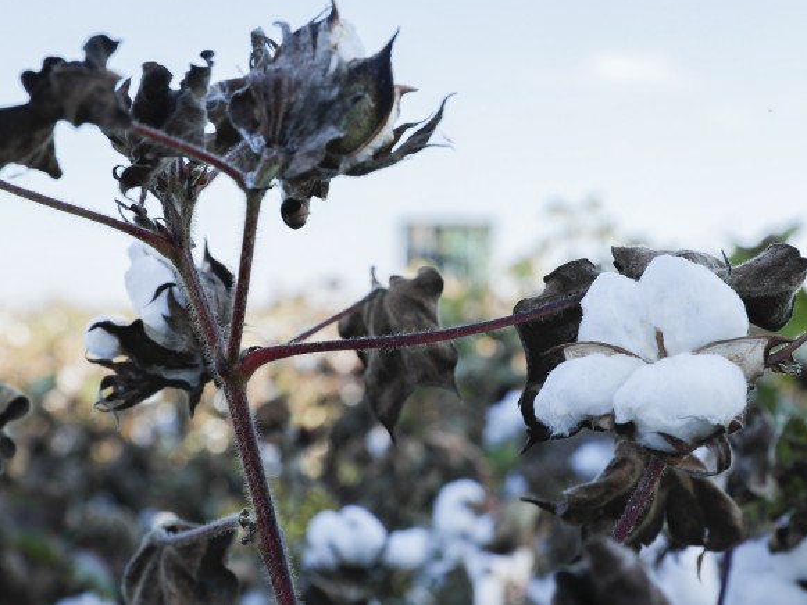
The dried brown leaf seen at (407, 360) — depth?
26.7in

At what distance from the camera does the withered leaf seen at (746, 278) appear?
21.2in

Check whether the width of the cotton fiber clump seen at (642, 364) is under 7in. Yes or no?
yes

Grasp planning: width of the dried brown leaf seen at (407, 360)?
1.8in

